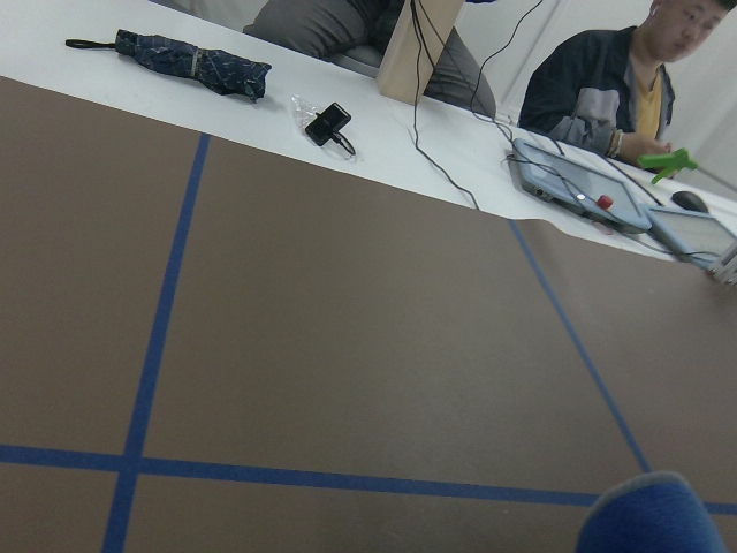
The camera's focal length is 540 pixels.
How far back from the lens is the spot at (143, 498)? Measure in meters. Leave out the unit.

0.292

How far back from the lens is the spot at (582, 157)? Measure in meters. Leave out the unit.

1.394

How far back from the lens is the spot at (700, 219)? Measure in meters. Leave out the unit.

1.304

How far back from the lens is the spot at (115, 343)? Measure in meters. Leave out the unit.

0.357

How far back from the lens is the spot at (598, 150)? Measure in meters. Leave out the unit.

1.489

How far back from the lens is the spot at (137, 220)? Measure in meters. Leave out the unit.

0.453

